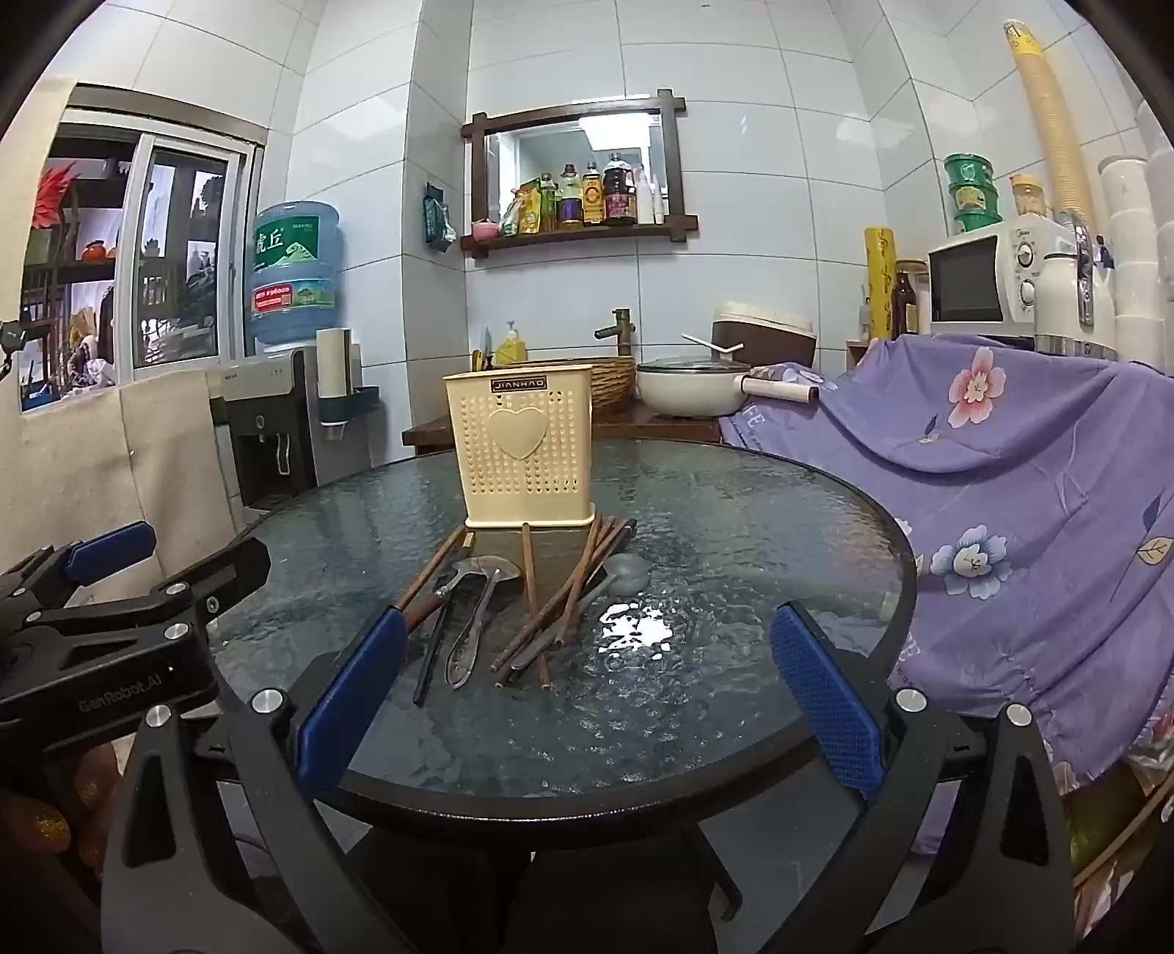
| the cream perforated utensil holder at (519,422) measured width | 13 cm |
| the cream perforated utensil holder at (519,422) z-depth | 42 cm |
